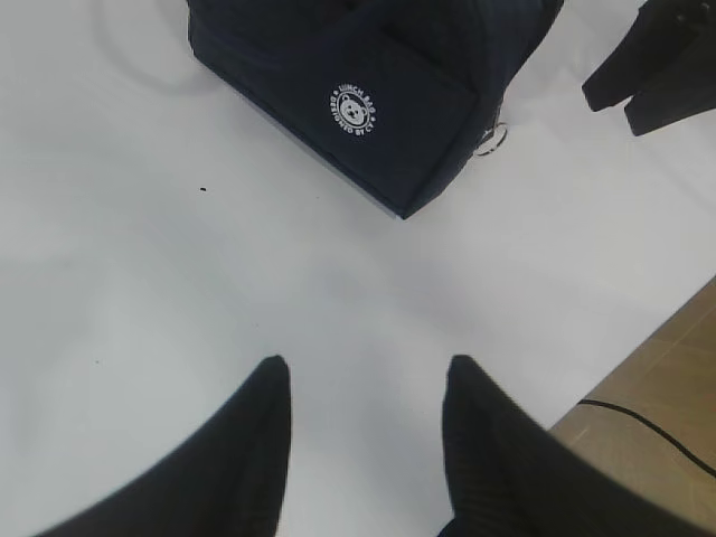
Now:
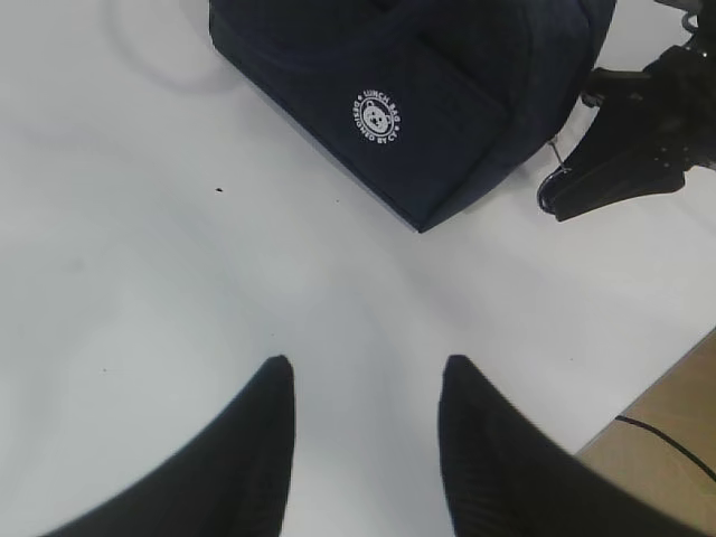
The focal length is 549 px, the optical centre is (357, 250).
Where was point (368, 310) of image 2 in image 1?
[355, 297]
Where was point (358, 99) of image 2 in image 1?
[334, 94]
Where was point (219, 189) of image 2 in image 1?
[204, 189]
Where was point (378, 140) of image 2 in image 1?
[356, 132]
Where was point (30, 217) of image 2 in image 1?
[23, 222]
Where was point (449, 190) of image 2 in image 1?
[425, 177]
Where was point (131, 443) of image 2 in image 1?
[131, 433]
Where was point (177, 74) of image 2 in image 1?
[159, 79]
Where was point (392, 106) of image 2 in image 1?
[366, 99]
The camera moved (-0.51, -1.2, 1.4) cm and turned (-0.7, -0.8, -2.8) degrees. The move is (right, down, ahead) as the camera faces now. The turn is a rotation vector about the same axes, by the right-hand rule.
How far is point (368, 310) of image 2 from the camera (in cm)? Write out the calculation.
Same point in image 1: (355, 297)
Lens distortion: small
Corrected for the turn = (355, 297) rotated by (0.7, 0.8, 2.8) degrees = (361, 290)
Parallax in y = 290 - 310 = -20 px
Pixels from centre = 290 - 250 = 40 px
Depth = (focal length · move down - pixels from centre · move ahead) / parallax = (549 · (-1.2) - 40 · 1.4) / (-20) = (-658.8 - 56) / (-20) = -714.8 / (-20) = 35.7 cm
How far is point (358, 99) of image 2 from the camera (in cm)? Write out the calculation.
Same point in image 1: (334, 94)
Lens distortion: small
Corrected for the turn = (334, 94) rotated by (0.7, 0.8, 2.8) degrees = (349, 86)
Parallax in y = 86 - 99 = -13 px
Pixels from centre = 86 - 250 = -164 px
Depth = (focal length · move down - pixels from centre · move ahead) / parallax = (549 · (-1.2) - (-164) · 1.4) / (-13) = (-658.8 - (-229.6)) / (-13) = -429.2 / (-13) = 33.0 cm
